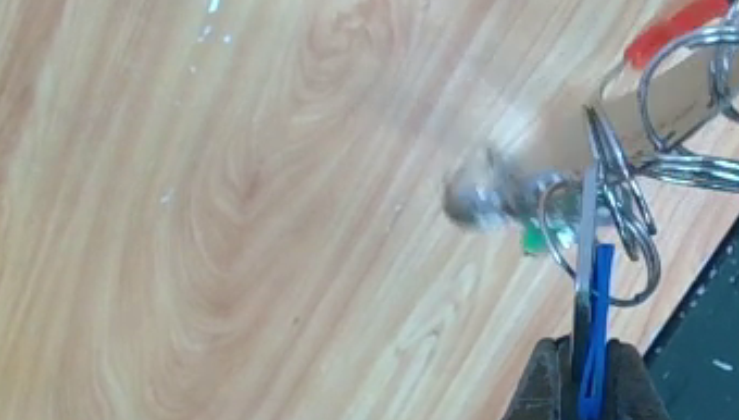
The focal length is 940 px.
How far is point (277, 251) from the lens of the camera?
396 mm

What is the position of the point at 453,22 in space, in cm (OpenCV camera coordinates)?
(3.2, -6.9, 35.1)

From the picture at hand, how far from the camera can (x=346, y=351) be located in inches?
15.99

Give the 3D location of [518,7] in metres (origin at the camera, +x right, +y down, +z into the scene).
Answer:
(0.055, -0.074, 0.344)

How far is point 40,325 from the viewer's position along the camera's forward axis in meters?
0.428

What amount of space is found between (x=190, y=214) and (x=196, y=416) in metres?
0.093

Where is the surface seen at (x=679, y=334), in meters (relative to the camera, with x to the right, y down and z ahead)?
(0.128, 0.051, 0.373)

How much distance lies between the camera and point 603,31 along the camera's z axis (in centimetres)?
34.0

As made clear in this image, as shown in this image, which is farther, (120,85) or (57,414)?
(57,414)

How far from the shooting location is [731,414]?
14.89 inches

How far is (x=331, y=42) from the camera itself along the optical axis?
0.363m

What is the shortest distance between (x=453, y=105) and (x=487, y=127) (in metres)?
0.015

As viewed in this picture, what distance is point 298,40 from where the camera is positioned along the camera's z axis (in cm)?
36.5

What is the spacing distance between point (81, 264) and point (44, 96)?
0.068 metres

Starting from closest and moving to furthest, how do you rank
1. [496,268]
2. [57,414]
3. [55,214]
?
[496,268] → [55,214] → [57,414]

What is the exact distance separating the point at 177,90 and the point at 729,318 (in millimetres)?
234

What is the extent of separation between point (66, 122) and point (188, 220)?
0.186 feet

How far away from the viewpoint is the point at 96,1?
1.231 ft

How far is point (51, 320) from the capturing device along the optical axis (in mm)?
426

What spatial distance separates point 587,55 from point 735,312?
12.2 cm

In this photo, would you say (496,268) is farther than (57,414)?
No

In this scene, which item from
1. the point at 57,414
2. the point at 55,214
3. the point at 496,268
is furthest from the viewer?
the point at 57,414
